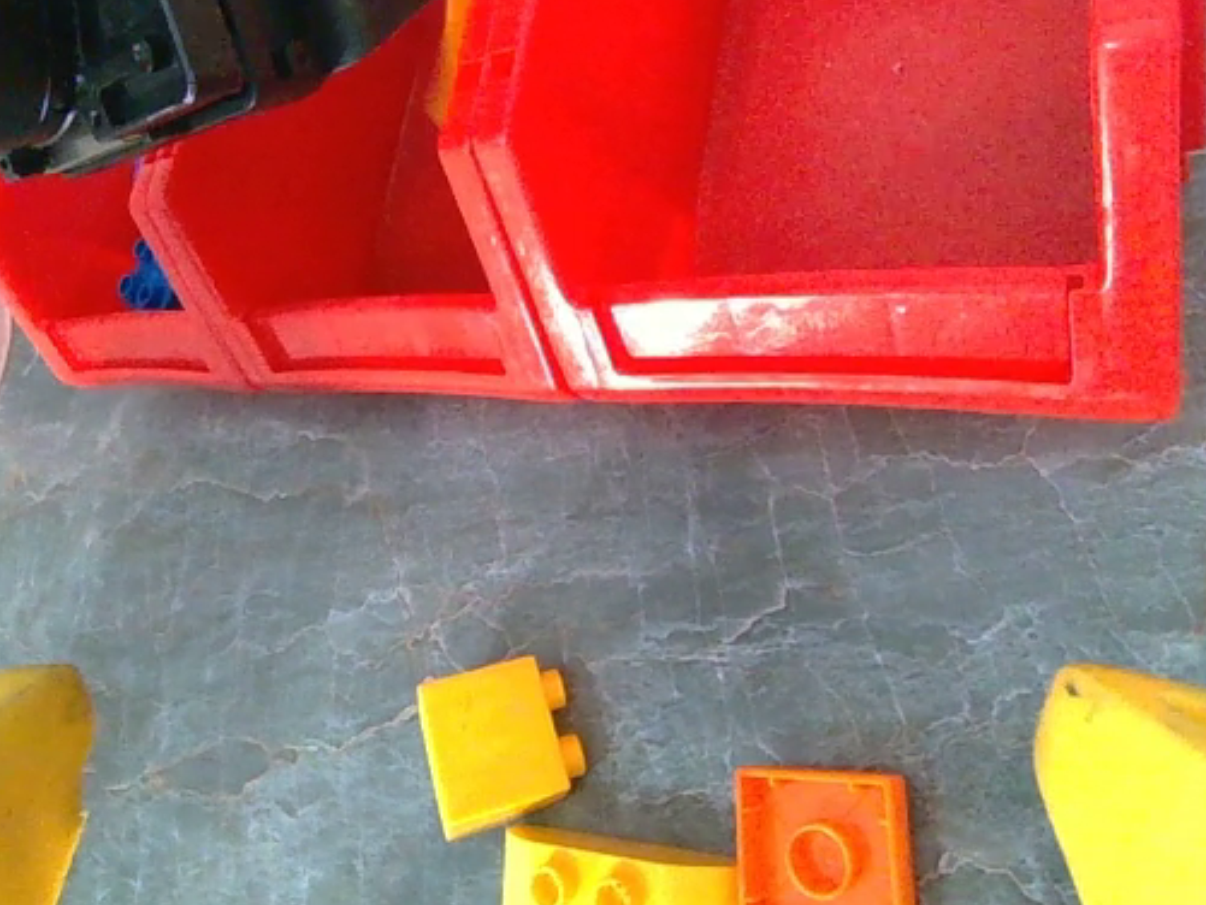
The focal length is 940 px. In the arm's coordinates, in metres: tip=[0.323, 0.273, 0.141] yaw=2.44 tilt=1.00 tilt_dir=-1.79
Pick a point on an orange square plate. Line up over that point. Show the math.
Orange square plate: pixel (824, 860)
Where the gripper would land: (927, 723)
Gap right in the image ≈ -0.021 m
Gap up in the image ≈ -0.025 m
Image right, in the arm's axes = (cos(yaw), sin(yaw)) = (cos(2.44), sin(2.44)) = (-0.764, 0.645)
Image up, in the arm's axes = (-sin(yaw), cos(yaw)) = (-0.645, -0.764)
Move = gap right * image right + gap up * image up = -0.021 * (-0.764, 0.645) + (-0.025) * (-0.645, -0.764) = (0.032, 0.006) m
New position = tip + move = (0.323, 0.273) + (0.032, 0.006) = (0.355, 0.279) m
Distance to move = sqrt(0.032^2 + 0.006^2) = 0.033 m
Lined up before moving (within 0.02 m)? 0.033 >= 0.02, so no
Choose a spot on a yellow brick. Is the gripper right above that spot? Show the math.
Yellow brick: pixel (499, 752)
Where the gripper would land: (927, 723)
Gap right in the image ≈ -0.090 m
Gap up in the image ≈ -0.005 m
Image right, in the arm's axes = (cos(yaw), sin(yaw)) = (cos(2.44), sin(2.44)) = (-0.764, 0.645)
Image up, in the arm's axes = (-sin(yaw), cos(yaw)) = (-0.645, -0.764)
Move = gap right * image right + gap up * image up = -0.090 * (-0.764, 0.645) + (-0.005) * (-0.645, -0.764) = (0.072, -0.054) m
New position = tip + move = (0.323, 0.273) + (0.072, -0.054) = (0.395, 0.219) m
Distance to move = sqrt(0.072^2 + (-0.054)^2) = 0.090 m
Lined up (within 0.02 m)? 0.090 >= 0.02, so no
